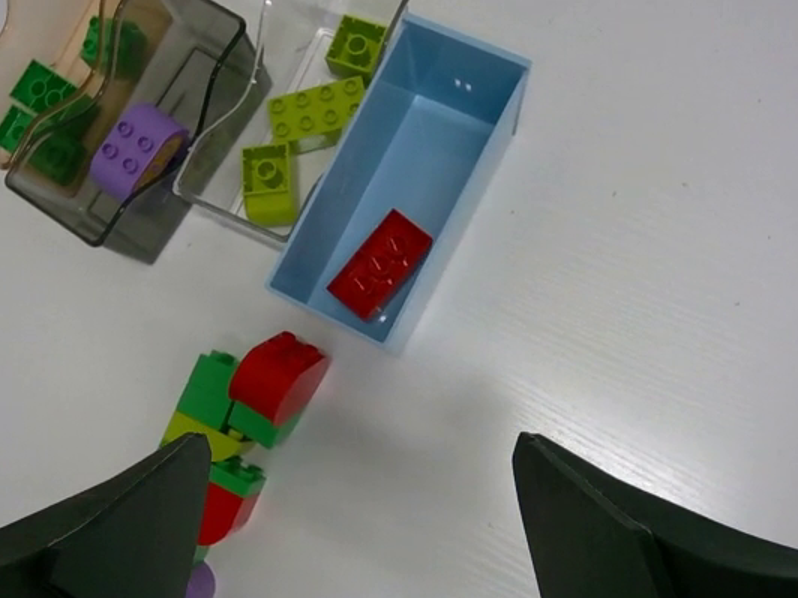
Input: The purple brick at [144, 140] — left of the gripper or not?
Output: Yes.
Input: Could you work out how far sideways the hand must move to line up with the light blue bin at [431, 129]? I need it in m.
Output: 0.045 right
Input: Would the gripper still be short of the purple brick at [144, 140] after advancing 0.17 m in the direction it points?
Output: Yes.
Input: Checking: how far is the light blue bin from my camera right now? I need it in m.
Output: 0.380
